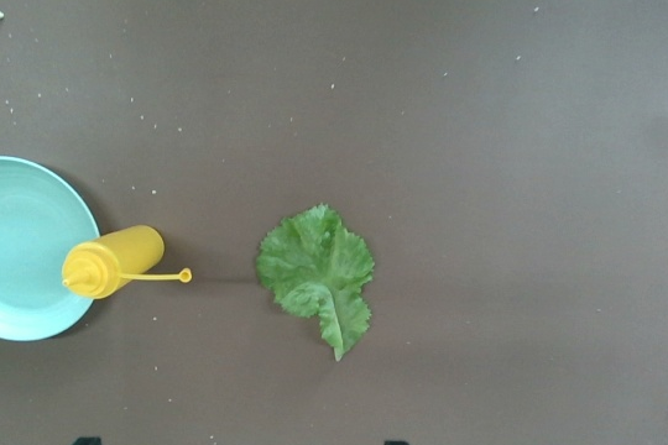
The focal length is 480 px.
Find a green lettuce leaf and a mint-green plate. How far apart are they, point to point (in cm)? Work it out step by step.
Green lettuce leaf: at (316, 266), depth ≈ 51.6 cm
Mint-green plate: at (1, 220), depth ≈ 51.8 cm
Offset in the image plane ≈ 34.6 cm
Depth offset = 51.8 - 51.6 = 0.2 cm
Distance = √(offset in the image plane² + depth offset²) = √(34.6² + 0.2²) = 34.6 cm
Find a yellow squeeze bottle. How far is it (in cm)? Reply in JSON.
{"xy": [104, 263], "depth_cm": 37.6}
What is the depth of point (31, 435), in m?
0.582
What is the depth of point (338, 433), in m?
0.569
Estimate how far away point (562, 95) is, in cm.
47.9
